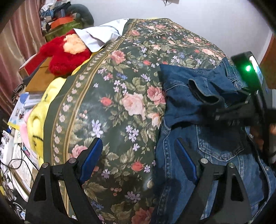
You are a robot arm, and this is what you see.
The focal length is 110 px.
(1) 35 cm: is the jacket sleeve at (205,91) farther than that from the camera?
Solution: No
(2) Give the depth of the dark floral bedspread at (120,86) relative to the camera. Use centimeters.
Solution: 21.3 cm
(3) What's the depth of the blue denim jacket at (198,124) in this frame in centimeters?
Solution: 18.7 cm
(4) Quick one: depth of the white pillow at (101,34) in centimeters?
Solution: 38.7 cm
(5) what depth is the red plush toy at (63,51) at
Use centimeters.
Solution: 27.9 cm
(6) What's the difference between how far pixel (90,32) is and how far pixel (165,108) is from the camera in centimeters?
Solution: 12.4 cm
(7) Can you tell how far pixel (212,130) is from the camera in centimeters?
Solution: 17.3 cm
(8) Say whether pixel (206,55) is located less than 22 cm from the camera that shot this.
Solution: No
